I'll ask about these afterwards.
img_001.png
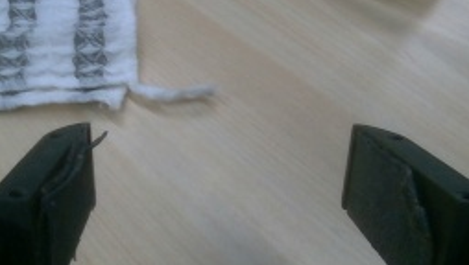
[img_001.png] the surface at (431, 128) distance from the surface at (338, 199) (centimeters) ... 5.2
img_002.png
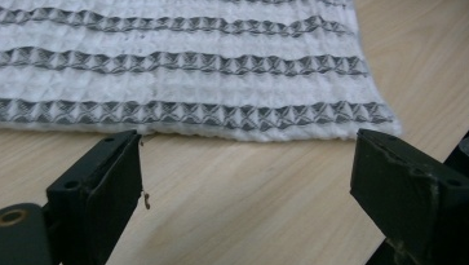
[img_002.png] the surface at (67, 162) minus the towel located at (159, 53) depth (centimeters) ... -3.4
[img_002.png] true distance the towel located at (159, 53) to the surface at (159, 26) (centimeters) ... 2.6
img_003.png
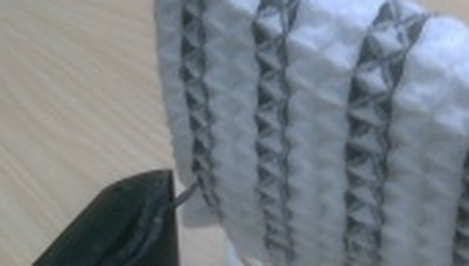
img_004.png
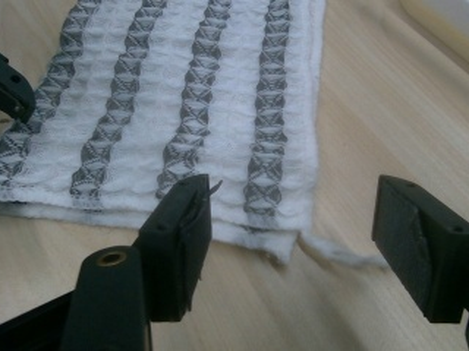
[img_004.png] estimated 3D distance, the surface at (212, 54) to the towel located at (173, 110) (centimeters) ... 3.9
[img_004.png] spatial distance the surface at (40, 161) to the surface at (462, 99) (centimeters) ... 19.6
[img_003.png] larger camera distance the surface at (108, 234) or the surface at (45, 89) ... surface at (45, 89)
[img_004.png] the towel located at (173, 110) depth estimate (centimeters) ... 15.1
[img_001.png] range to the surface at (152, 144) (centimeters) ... 16.0
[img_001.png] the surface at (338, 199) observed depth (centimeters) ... 15.3
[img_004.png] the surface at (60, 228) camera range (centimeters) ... 13.6
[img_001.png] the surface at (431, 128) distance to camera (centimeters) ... 17.2
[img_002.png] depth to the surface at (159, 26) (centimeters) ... 17.5
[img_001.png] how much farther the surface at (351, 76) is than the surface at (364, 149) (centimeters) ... 8.8
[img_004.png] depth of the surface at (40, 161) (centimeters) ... 13.9
